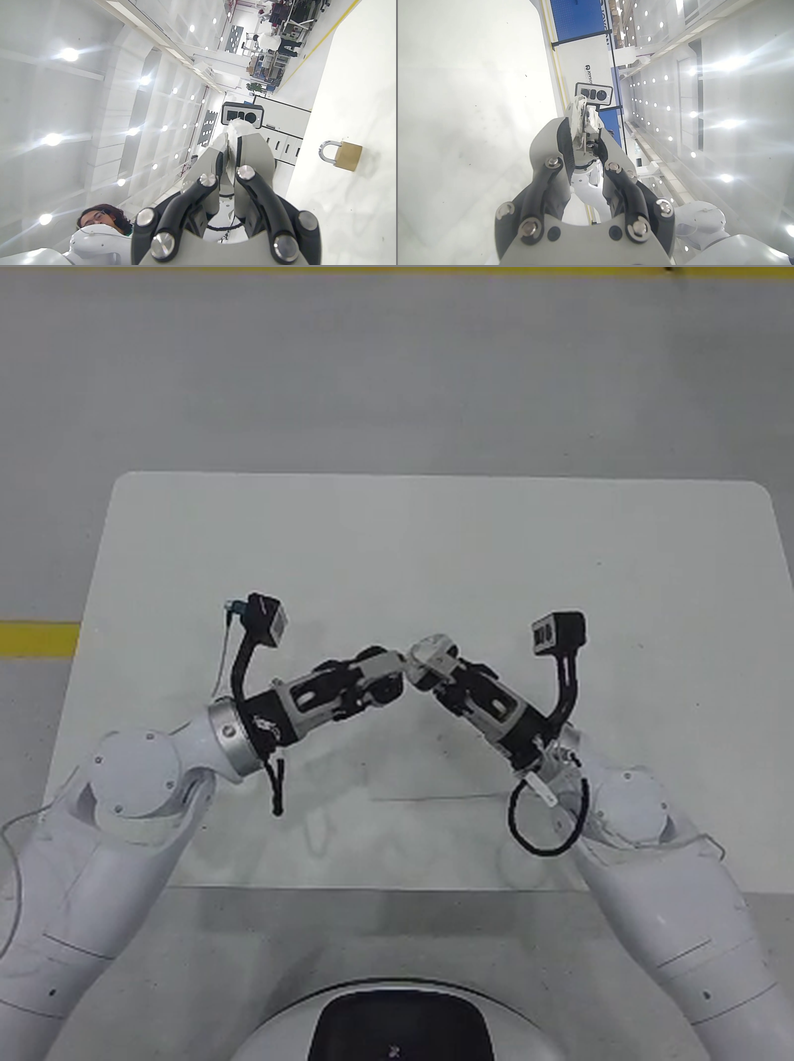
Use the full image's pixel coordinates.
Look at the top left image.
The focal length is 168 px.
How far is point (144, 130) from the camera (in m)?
4.494
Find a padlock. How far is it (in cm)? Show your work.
Location: (346, 156)
Edge pixels: (335, 166), (342, 141)
Span in pixels = sqrt((342 - 335)^2 + (166 - 141)^2) = 26 px
True span: about 4.5 cm
Depth = focal length * true span / span in pixels = 168 * 4.5 / 26 = 29.1 cm
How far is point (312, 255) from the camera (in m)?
0.061
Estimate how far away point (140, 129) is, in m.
4.368
